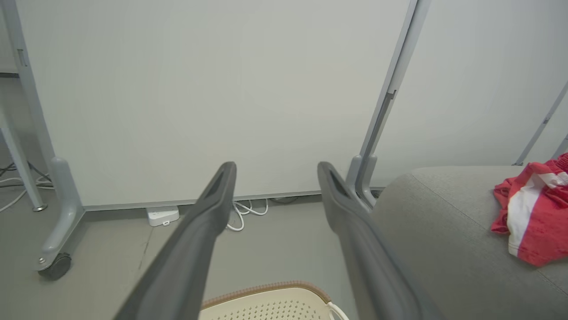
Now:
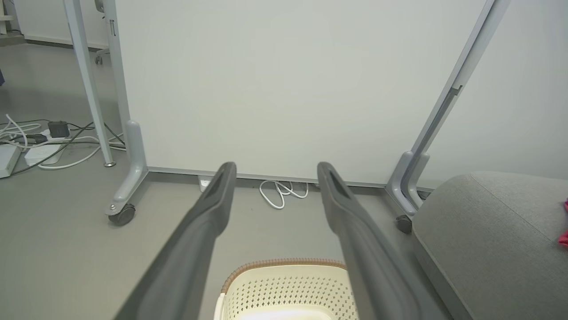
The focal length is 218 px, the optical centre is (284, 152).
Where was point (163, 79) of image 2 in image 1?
[88, 109]
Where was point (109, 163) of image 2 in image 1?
[38, 207]
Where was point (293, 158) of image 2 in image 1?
[247, 175]
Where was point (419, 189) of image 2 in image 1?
[372, 189]
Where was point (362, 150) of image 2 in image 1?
[314, 160]
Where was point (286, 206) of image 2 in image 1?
[245, 226]
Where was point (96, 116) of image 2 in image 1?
[16, 154]
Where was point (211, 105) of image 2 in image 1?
[149, 131]
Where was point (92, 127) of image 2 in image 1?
[14, 167]
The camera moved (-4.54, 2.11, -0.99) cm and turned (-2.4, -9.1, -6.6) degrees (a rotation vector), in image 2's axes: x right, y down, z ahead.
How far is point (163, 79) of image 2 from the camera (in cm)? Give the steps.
In image 1: (88, 109)
Lens distortion: too large to triangulate
Estimated depth ≈ 59.0 cm
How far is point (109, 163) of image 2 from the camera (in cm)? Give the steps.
In image 1: (38, 207)
Lens distortion: too large to triangulate
Estimated depth ≈ 80.6 cm
